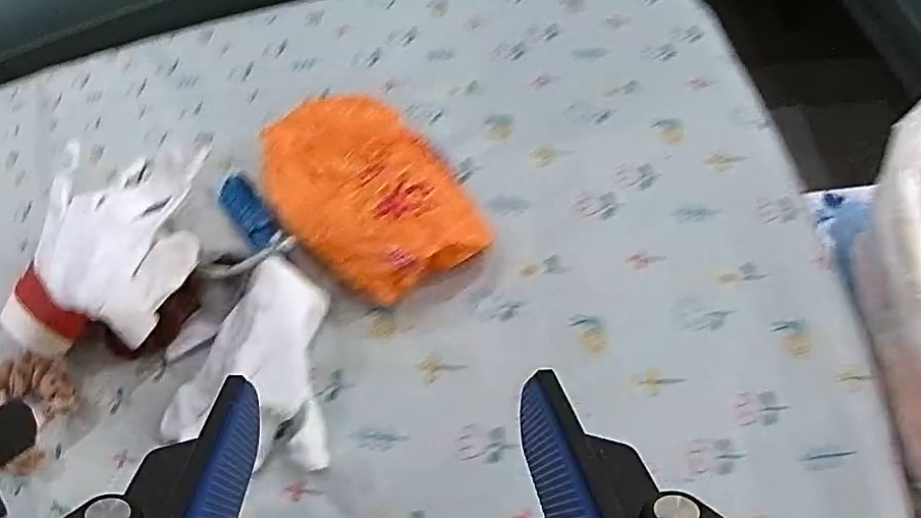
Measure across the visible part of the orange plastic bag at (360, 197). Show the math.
True span ~ 8.5 cm
Endpoints: (299, 239), (433, 149)
Span in pixels = sqrt((433 - 299)**2 + (239 - 149)**2) = 161 px
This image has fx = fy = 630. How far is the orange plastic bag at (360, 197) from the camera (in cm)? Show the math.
Distance = focal length * true span / span in pixels = 630 * 8.5 / 161 = 33.3 cm
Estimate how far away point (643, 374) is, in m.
0.252
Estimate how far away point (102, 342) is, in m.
0.327
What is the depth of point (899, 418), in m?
0.217
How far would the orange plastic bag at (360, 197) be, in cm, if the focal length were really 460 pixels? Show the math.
Distance = focal length * true span / span in pixels = 460 * 8.5 / 161 = 24.3 cm
